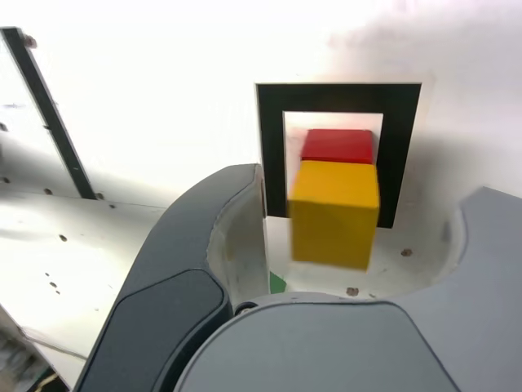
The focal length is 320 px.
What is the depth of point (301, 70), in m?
0.19
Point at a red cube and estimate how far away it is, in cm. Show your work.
Position in the image: (338, 147)
Edges: (304, 143), (375, 147)
Apparent size = √((375 − 304)² + (147 − 143)²) = 71 px
Physical size ≈ 4.1 cm
Distance = focal length × physical size ÷ apparent size = 320 × 4.1 ÷ 71 = 18.5 cm
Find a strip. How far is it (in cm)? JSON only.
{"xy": [46, 115], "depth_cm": 26.3}
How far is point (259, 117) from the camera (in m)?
0.21
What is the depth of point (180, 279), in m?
0.07
